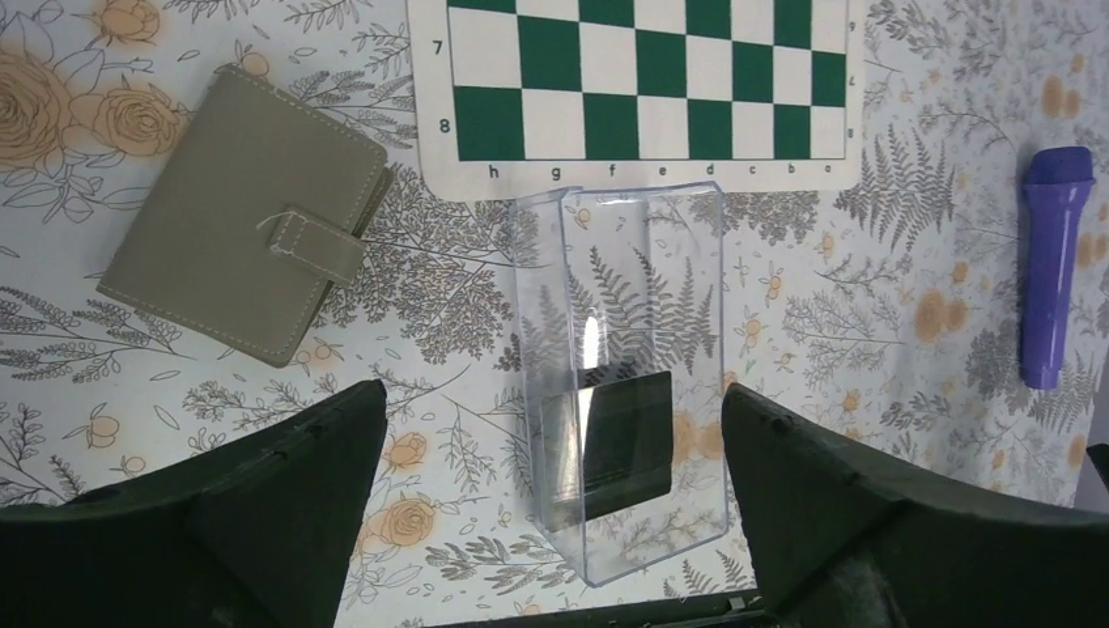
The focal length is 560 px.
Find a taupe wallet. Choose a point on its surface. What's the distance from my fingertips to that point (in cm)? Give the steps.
Where the fingertips would meet: pixel (548, 391), depth ≈ 14.9 cm
Taupe wallet: pixel (241, 245), depth ≈ 23.1 cm
Forward = object depth - fingertip depth = 23.1 - 14.9 = 8.2 cm
Right of the fingertips ≈ -12.8 cm
Down from the fingertips ≈ -5.0 cm
Straight-line distance = √(forward² + right² + down²) = √(8.2² + (-12.8)² + (-5.0)²) = 16.0 cm
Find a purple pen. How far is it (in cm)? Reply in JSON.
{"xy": [1061, 173], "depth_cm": 50.0}
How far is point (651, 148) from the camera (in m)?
0.338
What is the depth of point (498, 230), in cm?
30.2
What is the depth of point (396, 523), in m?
0.295
